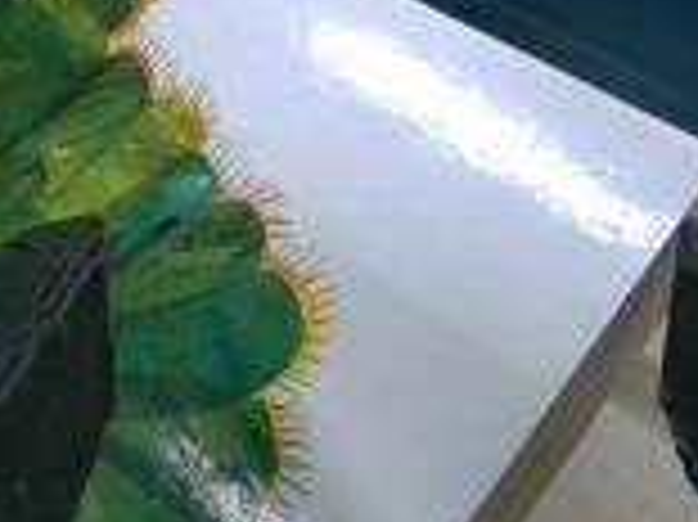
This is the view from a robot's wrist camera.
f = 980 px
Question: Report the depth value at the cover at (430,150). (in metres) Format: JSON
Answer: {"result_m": 0.100}

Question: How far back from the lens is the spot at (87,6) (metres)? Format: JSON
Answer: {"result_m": 0.140}

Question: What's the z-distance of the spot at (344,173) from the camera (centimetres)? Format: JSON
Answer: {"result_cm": 10.4}

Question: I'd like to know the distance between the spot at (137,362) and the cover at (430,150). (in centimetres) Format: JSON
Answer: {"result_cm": 3.9}

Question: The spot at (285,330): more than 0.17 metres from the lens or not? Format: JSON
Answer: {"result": false}

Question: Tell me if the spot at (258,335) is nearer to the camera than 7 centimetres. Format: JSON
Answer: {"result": false}

